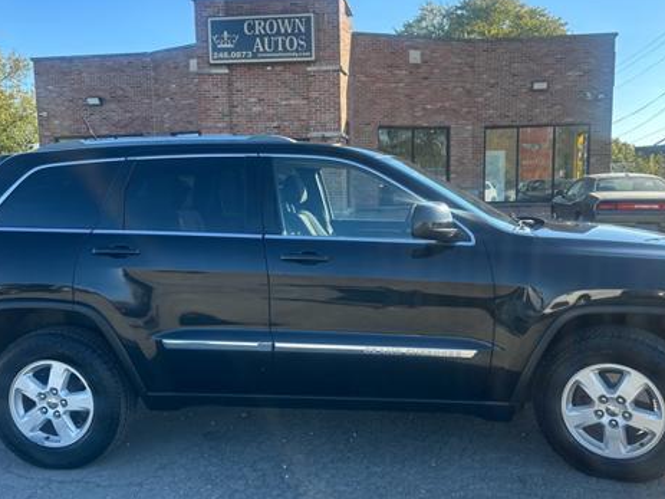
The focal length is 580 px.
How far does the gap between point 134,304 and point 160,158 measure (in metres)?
0.85

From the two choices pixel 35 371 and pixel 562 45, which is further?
pixel 562 45

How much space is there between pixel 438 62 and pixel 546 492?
14528 millimetres

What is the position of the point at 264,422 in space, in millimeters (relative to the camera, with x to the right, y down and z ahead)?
(-453, 1164, 3885)

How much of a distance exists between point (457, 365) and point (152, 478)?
1.79 m

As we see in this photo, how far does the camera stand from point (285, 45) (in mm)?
13285

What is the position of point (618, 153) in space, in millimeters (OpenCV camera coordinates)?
(21332, -7177, 42360)

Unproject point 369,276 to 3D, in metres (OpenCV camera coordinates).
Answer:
(0.20, 0.15, 3.04)

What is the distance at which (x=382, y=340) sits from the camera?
3057 mm

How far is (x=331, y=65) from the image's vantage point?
13381 mm

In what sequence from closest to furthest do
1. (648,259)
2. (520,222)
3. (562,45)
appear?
(648,259) < (520,222) < (562,45)

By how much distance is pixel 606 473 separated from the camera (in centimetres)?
296

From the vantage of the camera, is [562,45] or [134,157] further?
[562,45]

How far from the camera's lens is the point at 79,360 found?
331cm

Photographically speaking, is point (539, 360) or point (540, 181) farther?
point (540, 181)

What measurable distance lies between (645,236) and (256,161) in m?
2.32

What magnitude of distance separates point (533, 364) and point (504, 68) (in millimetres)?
14425

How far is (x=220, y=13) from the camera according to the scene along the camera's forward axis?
43.9ft

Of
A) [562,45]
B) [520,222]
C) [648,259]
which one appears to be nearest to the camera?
[648,259]

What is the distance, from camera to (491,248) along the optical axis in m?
3.01

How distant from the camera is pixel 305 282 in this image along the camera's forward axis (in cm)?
310

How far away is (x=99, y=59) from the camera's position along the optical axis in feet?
54.7

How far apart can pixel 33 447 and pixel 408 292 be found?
2325 mm
